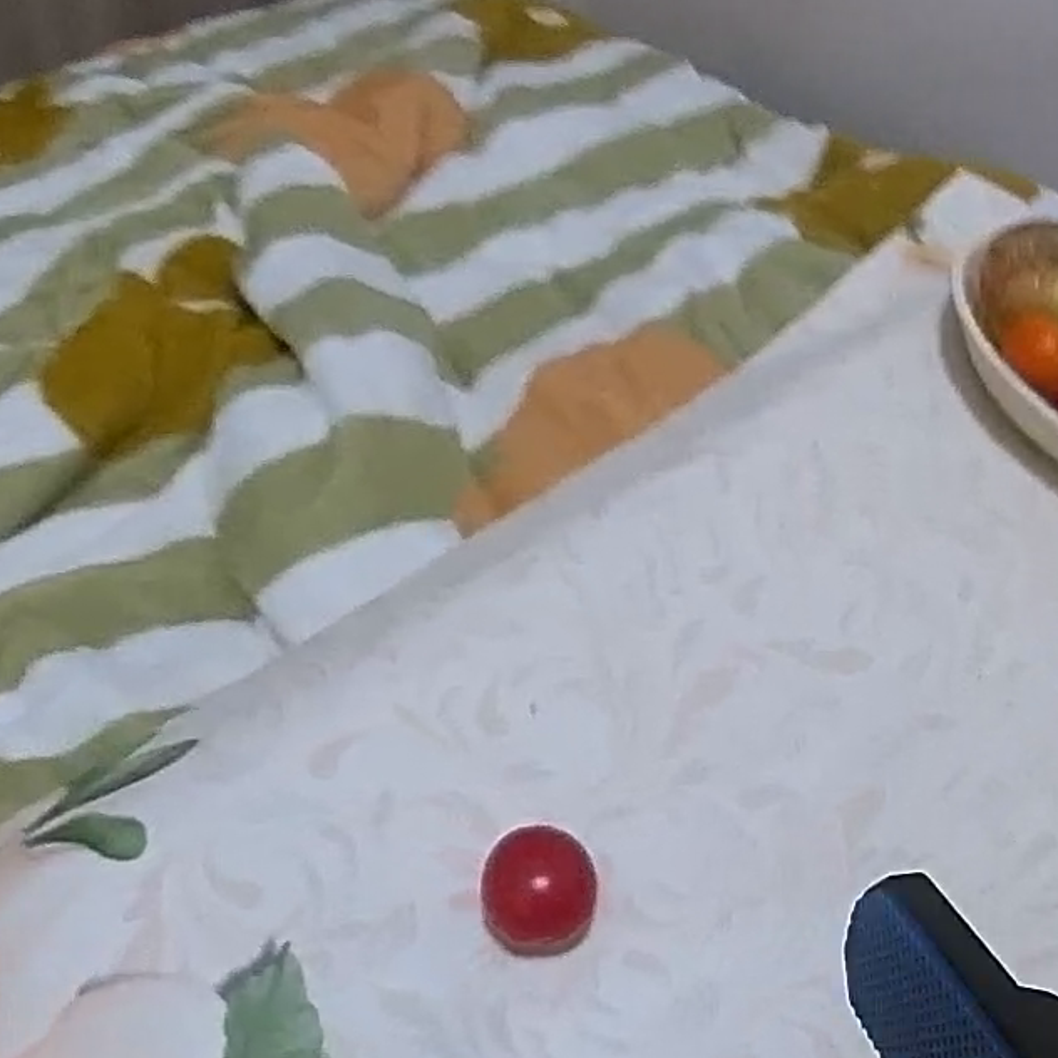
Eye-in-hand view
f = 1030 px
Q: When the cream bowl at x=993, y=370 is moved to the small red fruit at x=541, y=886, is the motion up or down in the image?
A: Down.
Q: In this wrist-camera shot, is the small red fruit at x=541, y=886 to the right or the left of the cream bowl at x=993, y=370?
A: Left.
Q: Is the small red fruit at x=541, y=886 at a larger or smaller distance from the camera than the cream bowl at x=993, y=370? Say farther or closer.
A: Closer.
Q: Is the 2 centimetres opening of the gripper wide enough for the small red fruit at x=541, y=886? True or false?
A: False.
